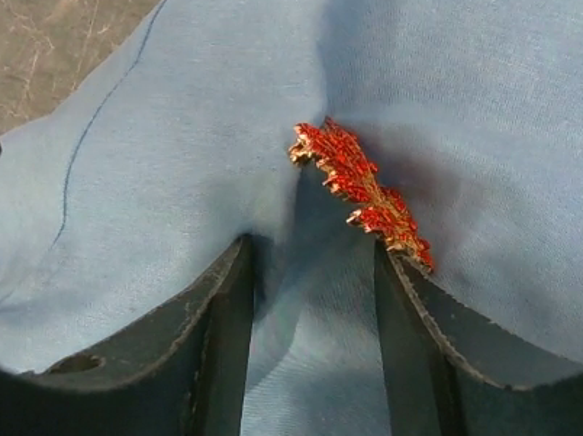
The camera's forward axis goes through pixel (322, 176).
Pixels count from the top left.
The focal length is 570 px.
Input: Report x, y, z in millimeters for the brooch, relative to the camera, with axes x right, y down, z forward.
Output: (9, 3, 135)
